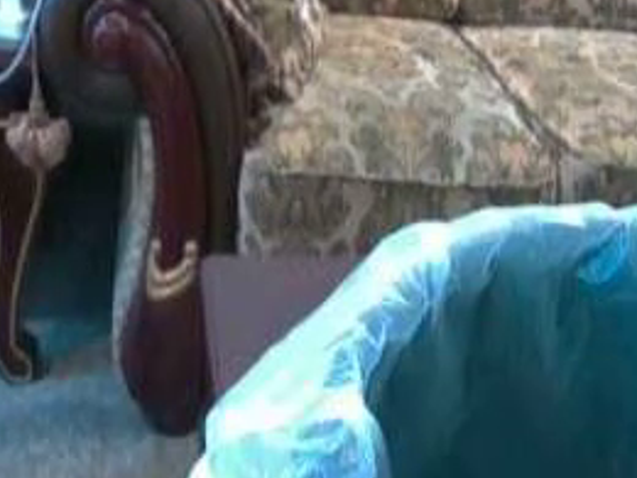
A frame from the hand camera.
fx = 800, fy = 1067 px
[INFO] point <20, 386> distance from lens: 146.8 centimeters
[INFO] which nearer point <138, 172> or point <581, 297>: point <581, 297>
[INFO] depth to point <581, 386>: 25.1 centimeters
